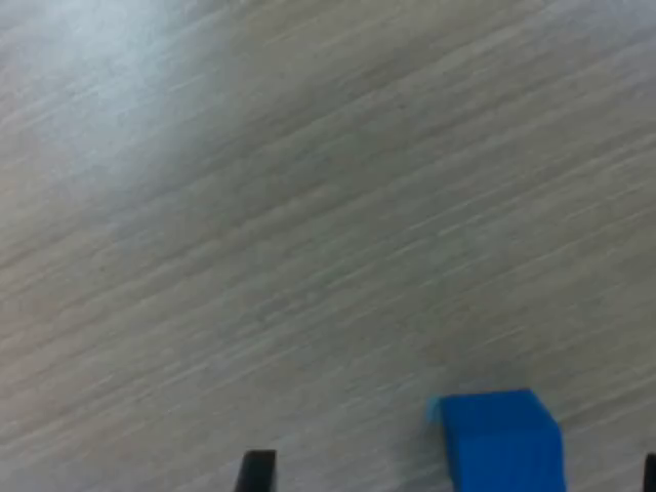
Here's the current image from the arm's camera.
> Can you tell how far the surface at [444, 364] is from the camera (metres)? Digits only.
0.178
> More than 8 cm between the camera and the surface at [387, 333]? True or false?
true
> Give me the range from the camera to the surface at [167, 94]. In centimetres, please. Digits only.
17.1
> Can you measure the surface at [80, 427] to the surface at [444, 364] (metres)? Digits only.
0.107
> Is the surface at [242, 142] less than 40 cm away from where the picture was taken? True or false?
true
